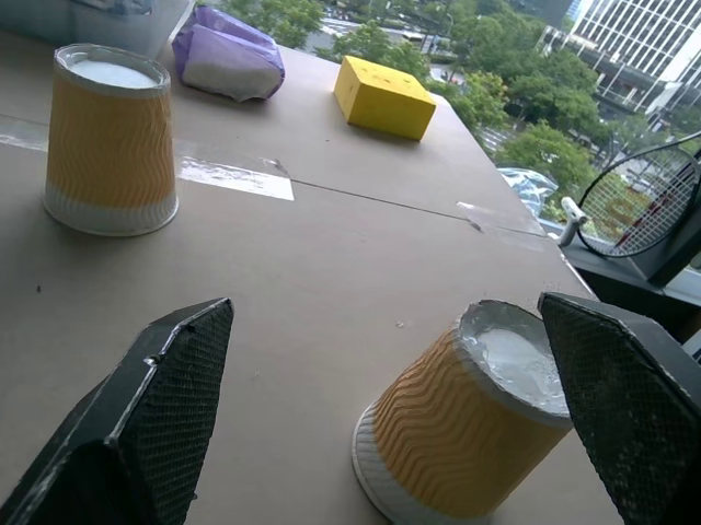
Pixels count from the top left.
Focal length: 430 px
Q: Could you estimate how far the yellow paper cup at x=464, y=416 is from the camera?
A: Approximately 15.2 cm.
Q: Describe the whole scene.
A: Two black gripper jaws reach over a greyish-brown tabletop, with a tilted, upside-down orange-brown ripple cup near the right jaw. Another similar cup stands upside down at the upper left, near a purple and white packet, a yellow block and part of a translucent container. Beyond the table, trees, a road and tall buildings can be seen, with a round mesh object at the right.
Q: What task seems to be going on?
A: Picking up or placing a cup
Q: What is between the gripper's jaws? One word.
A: Cup
